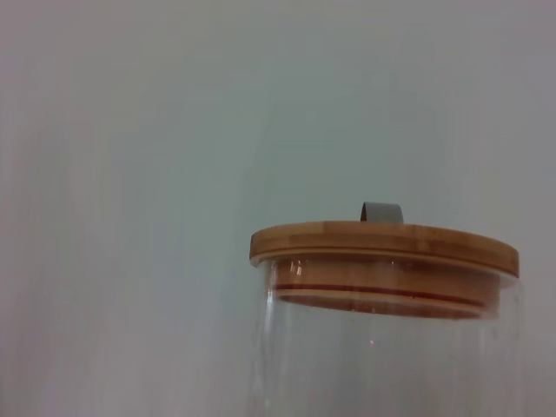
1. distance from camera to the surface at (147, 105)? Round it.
60 cm.
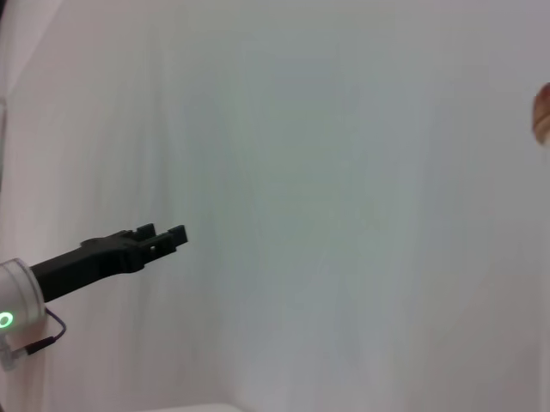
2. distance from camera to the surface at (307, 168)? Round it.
57 cm.
